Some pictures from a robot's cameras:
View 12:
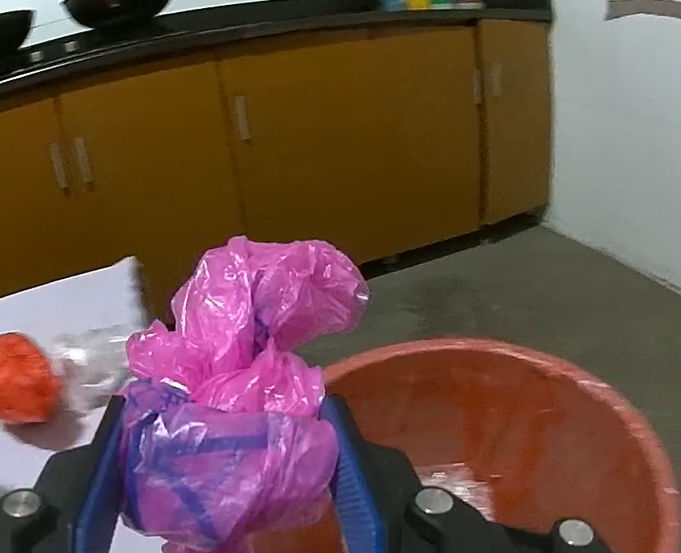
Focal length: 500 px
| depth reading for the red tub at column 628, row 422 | 285 millimetres |
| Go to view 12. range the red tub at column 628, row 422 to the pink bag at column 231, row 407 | 291 millimetres |
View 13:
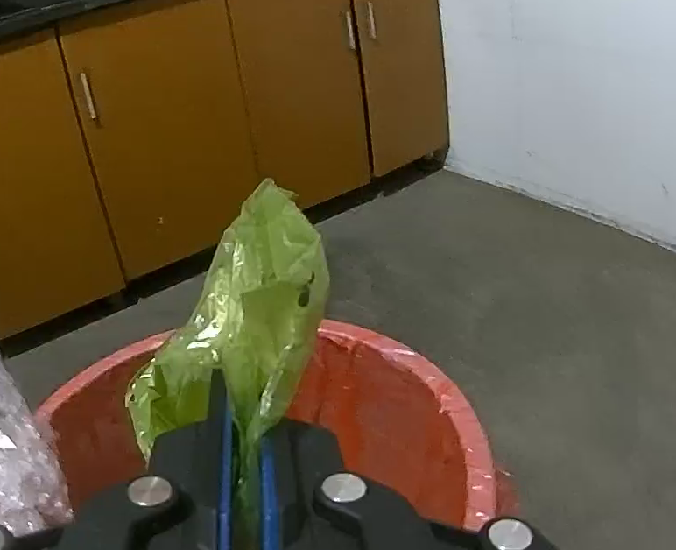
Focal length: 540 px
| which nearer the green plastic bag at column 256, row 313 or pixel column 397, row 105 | the green plastic bag at column 256, row 313 |
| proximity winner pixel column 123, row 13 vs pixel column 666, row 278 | pixel column 123, row 13 |
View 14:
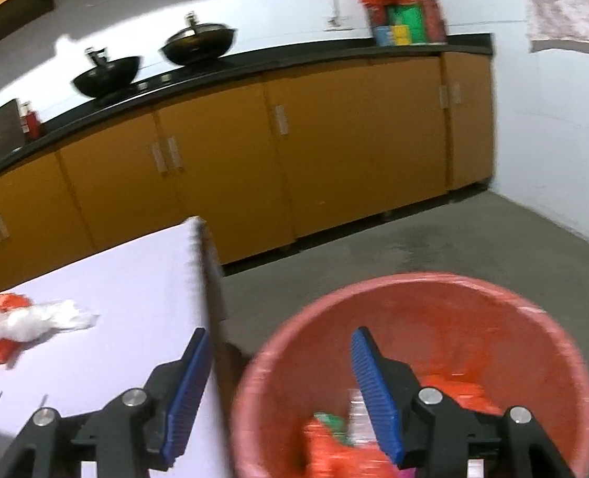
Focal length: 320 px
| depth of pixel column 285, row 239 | 1270 millimetres |
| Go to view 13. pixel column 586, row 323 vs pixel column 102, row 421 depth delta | 737 millimetres |
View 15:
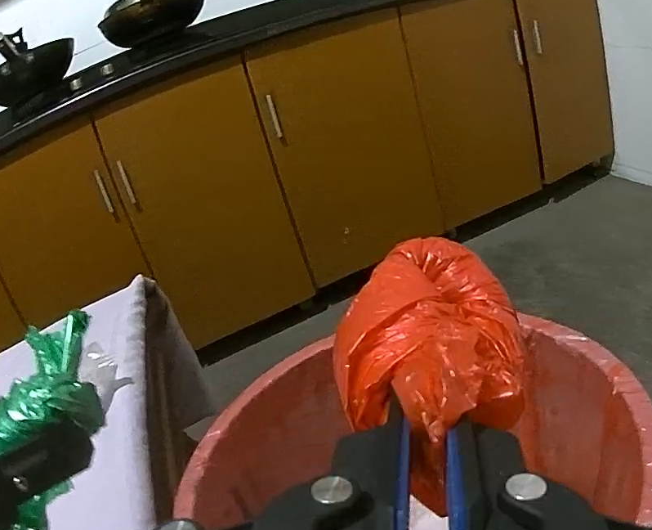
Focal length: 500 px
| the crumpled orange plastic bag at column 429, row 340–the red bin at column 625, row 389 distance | 187 millimetres |
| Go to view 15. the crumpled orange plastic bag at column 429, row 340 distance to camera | 116 millimetres |
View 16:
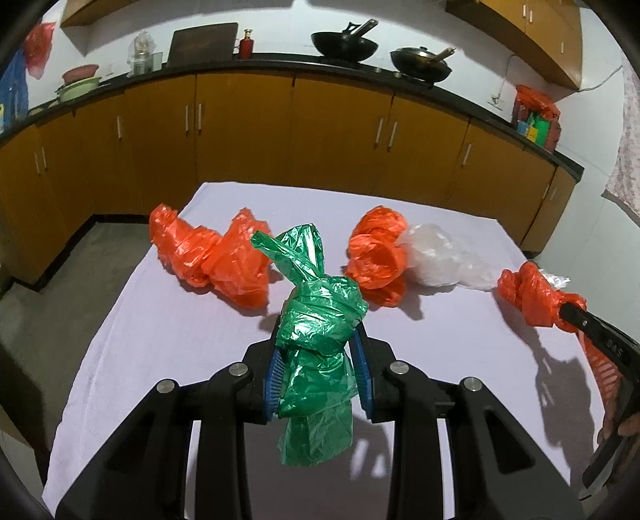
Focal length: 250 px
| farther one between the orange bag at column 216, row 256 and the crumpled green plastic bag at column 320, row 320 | the orange bag |
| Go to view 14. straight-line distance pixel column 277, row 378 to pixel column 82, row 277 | 376 millimetres |
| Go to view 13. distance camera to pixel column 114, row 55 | 1025 millimetres |
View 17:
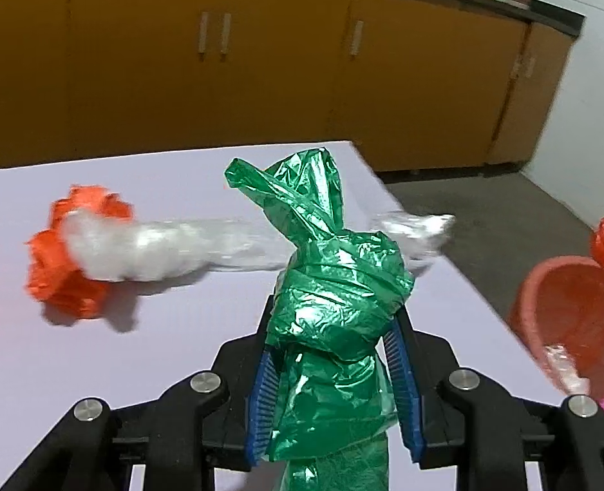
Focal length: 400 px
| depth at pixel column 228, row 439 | 67 millimetres |
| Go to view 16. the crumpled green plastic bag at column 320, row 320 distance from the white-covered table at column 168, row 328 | 145 millimetres |
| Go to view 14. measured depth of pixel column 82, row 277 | 428 millimetres |
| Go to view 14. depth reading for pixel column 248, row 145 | 1069 millimetres |
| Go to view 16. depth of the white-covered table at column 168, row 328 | 168 millimetres |
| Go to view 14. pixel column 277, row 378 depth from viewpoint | 242 millimetres |
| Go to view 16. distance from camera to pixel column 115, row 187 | 876 millimetres |
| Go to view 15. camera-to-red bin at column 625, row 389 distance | 232 millimetres |
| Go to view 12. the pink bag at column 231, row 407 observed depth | 111 millimetres |
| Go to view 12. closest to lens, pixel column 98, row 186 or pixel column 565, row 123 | pixel column 98, row 186 |
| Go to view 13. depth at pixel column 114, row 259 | 1209 millimetres |
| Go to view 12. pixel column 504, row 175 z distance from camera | 1562 millimetres |
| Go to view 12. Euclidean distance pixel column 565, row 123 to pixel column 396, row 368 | 1508 millimetres |
